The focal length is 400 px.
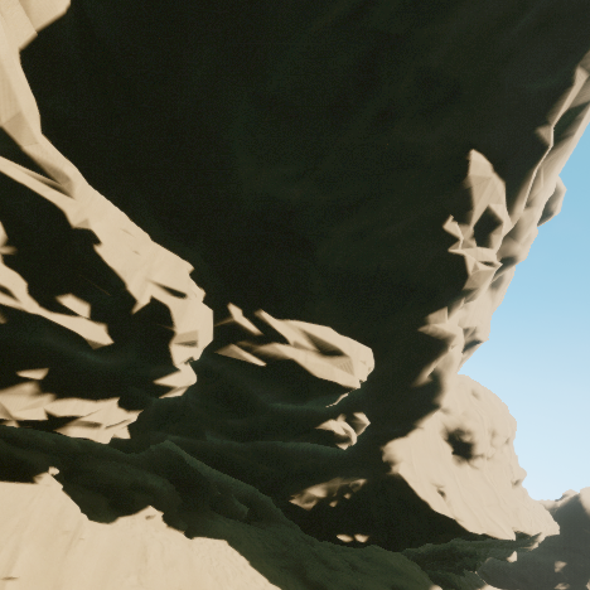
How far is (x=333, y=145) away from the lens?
17080 mm

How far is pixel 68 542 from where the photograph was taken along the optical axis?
1089 cm

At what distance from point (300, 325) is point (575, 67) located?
16.6 m

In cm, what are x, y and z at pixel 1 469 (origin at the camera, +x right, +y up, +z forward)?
(-866, -520, 1157)

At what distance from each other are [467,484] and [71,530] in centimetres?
2010

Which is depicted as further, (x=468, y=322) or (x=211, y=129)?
(x=468, y=322)

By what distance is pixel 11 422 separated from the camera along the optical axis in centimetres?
1035

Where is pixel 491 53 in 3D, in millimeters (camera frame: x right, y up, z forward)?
(7896, 9578, 17178)

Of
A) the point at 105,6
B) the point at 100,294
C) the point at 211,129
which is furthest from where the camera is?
the point at 211,129

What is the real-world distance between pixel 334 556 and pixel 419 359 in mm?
12572

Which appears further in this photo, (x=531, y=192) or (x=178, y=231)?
(x=531, y=192)

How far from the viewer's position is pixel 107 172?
13.0 metres

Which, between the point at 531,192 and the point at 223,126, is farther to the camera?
the point at 531,192

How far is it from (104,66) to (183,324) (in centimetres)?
795

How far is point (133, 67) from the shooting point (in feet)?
44.1

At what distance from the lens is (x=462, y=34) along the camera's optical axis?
16.8m

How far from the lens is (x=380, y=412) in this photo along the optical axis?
22.4 m

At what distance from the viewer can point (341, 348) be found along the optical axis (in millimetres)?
16192

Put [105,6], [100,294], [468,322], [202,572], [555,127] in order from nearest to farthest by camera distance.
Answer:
1. [100,294]
2. [105,6]
3. [202,572]
4. [555,127]
5. [468,322]

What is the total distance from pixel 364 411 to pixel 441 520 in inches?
245

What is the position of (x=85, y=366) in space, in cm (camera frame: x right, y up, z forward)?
(-634, -221, 1211)

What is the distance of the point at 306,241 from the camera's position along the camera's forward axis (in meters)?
18.4

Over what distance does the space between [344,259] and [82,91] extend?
12.0m
